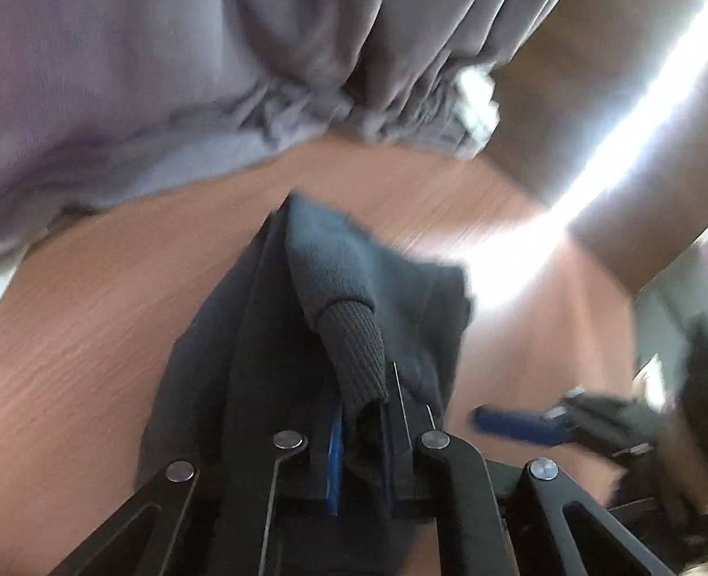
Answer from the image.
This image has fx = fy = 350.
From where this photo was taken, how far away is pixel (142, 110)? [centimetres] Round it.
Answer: 21 cm
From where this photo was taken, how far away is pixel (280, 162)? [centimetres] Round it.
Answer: 38 cm
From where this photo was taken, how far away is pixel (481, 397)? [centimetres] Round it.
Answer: 31 cm
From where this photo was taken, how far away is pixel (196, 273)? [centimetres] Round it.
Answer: 26 cm
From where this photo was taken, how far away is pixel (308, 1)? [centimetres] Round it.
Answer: 25 cm
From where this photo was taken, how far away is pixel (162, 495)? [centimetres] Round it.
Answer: 5 cm
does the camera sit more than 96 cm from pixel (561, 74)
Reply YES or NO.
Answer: NO
